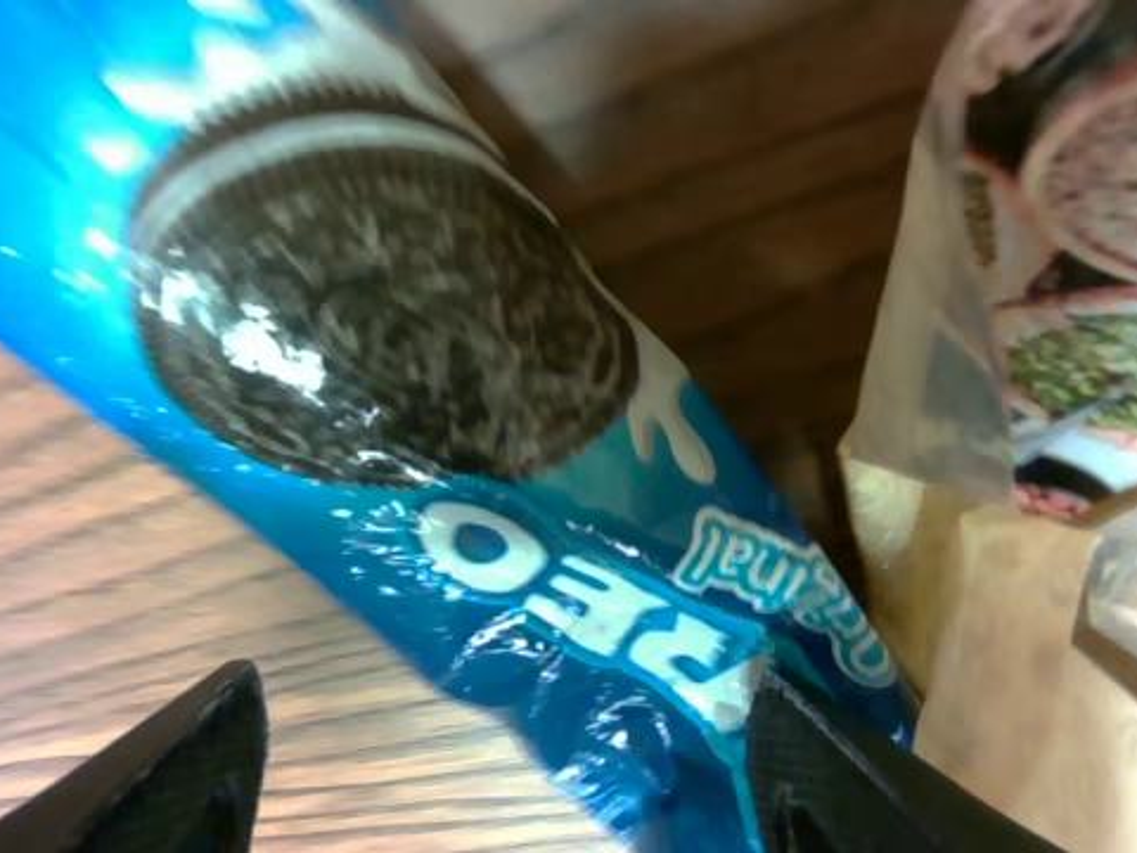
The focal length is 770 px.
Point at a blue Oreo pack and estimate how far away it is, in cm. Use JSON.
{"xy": [190, 188], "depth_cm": 6.8}
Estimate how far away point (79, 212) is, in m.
0.068
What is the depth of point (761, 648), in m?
0.088
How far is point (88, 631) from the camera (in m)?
0.134
